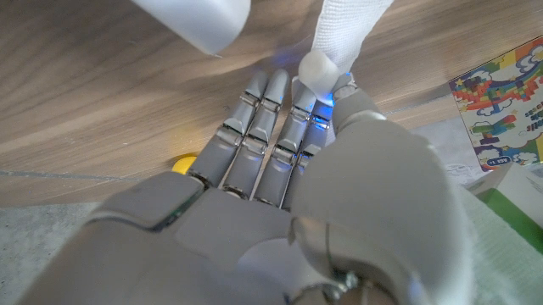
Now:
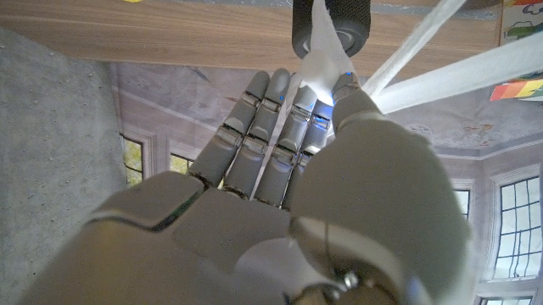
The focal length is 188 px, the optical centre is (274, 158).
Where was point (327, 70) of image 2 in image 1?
moved
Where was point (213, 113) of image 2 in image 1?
hidden
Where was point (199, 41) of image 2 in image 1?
hidden
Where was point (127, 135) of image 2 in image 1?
hidden
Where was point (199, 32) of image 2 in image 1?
hidden
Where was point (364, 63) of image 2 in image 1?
hidden
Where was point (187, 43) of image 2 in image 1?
hidden
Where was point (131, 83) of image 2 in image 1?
hidden
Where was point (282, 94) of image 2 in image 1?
moved
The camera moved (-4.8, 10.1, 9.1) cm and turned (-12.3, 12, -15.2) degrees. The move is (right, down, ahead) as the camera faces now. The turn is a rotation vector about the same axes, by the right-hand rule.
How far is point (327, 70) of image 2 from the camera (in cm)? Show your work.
Match in image 1: it moved, so can't triangulate
Depth by eye ≈ 10.6 cm
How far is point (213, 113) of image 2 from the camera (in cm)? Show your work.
Match in image 1: hidden, so can't triangulate
Depth by eye ≈ 52.4 cm
